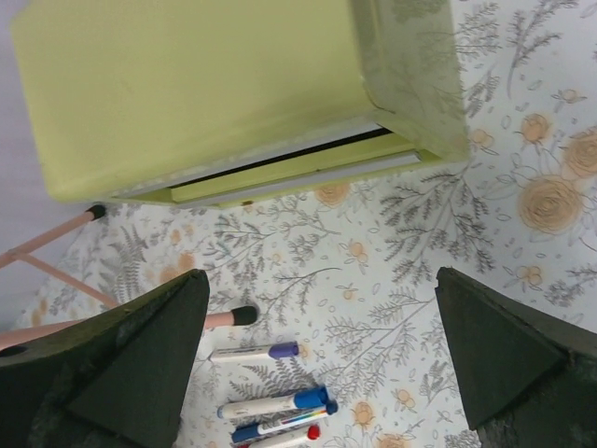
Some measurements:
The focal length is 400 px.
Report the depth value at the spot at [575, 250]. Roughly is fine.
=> 26 cm
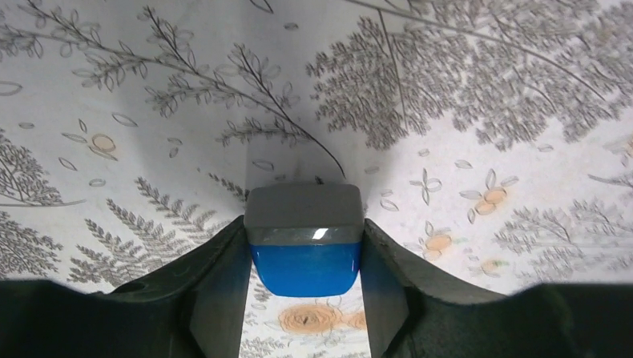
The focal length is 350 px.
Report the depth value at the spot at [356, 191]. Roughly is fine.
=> 13 cm
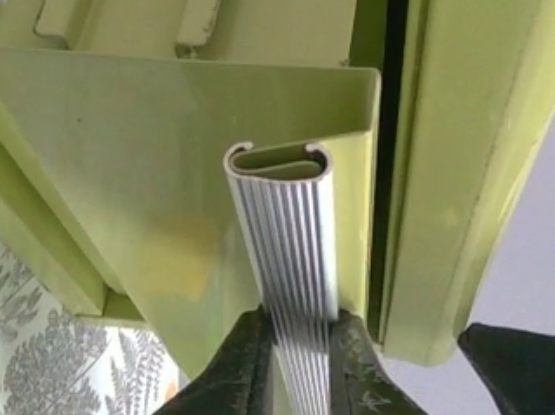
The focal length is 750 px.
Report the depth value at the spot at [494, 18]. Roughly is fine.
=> 14 cm
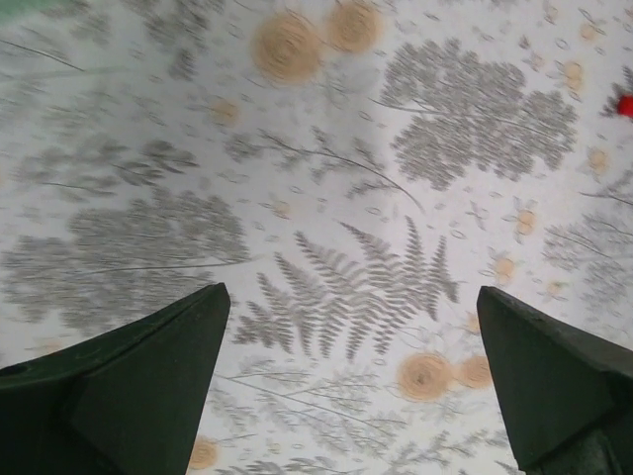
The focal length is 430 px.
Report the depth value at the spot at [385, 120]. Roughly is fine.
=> 26 cm
